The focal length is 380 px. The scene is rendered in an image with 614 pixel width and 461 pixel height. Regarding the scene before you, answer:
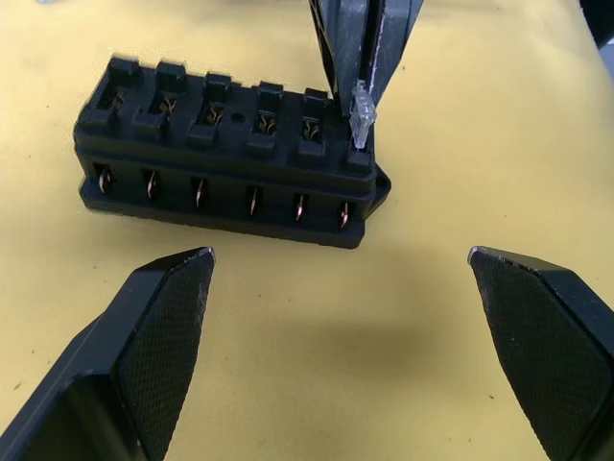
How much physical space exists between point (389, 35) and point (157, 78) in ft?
0.234

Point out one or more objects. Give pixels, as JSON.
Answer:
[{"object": "clear fuse", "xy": [362, 114]}]

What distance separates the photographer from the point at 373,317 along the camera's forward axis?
11.6 centimetres

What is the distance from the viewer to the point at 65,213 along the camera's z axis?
122mm

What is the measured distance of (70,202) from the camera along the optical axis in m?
0.125

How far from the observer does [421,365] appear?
0.109 m

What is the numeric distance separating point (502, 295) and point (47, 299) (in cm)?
12.2

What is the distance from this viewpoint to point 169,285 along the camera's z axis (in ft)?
0.238

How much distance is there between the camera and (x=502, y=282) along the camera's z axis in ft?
0.283

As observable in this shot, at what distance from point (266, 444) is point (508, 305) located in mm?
69

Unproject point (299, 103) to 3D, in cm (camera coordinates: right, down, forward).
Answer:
(-0.2, -4.0, 12.3)

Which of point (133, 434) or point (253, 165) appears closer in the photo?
point (133, 434)

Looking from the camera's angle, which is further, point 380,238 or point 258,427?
point 380,238

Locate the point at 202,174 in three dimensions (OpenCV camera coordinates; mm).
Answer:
(-31, -16, 112)

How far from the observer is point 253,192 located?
11.7 cm

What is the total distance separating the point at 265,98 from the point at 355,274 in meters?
0.063

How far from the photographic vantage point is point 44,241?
11.6cm
